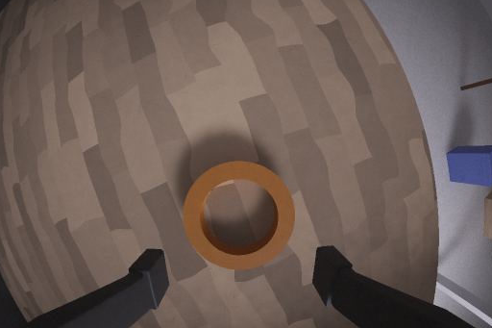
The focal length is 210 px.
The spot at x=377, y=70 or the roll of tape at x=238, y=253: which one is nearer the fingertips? The roll of tape
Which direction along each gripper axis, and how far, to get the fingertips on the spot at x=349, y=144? Right 12.6 cm; up 6.5 cm; forward 14.0 cm
